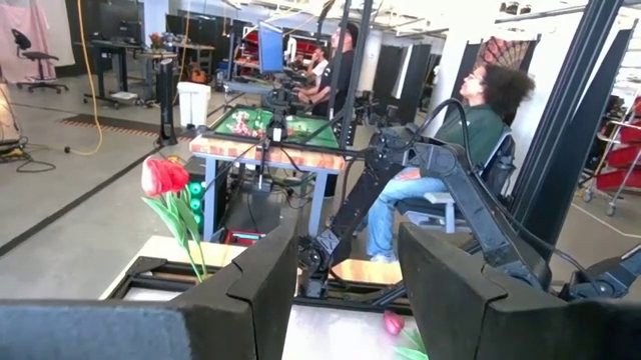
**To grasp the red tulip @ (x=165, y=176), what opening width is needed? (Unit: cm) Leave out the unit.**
5.8

